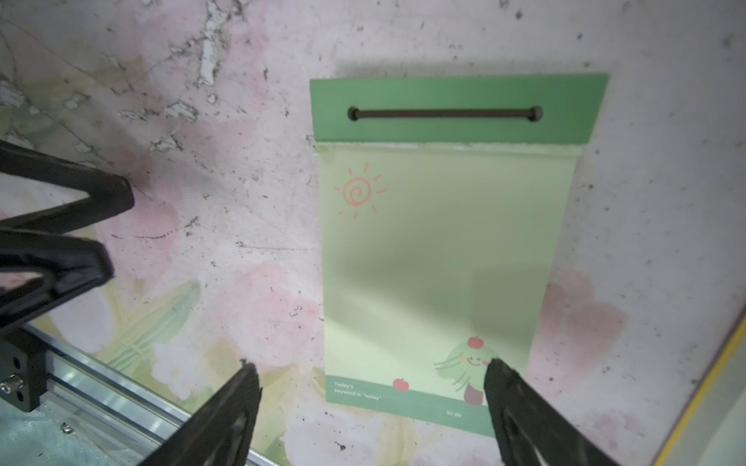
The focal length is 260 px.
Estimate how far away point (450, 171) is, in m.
0.096
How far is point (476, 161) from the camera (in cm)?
9.3
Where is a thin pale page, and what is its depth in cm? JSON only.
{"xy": [441, 219], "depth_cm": 10.2}
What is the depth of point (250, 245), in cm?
13.7
